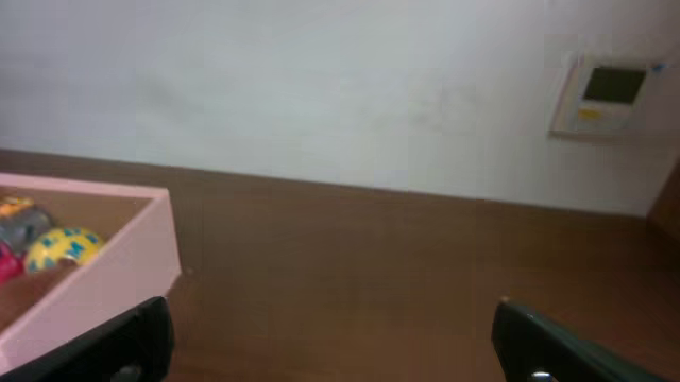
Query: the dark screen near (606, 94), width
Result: around 5.1 centimeters
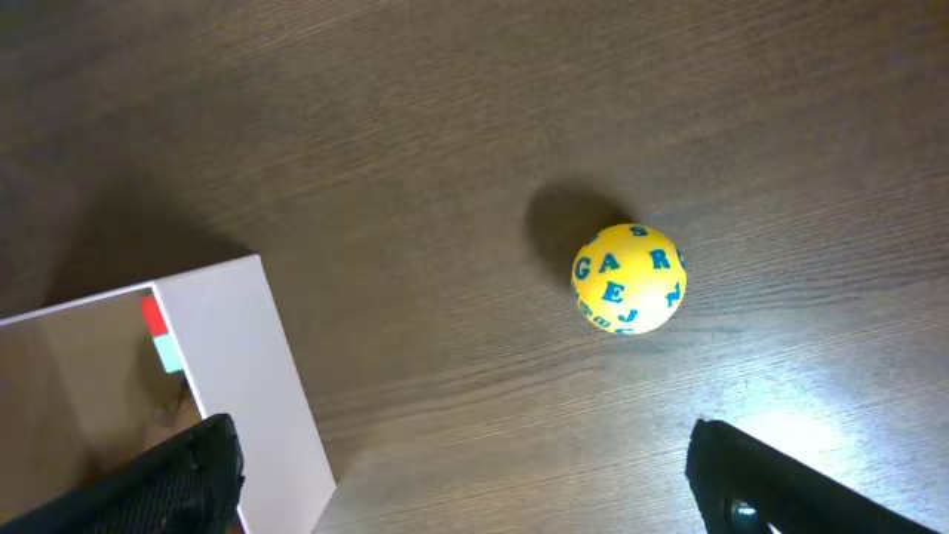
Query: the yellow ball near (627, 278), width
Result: around 6.4 centimeters
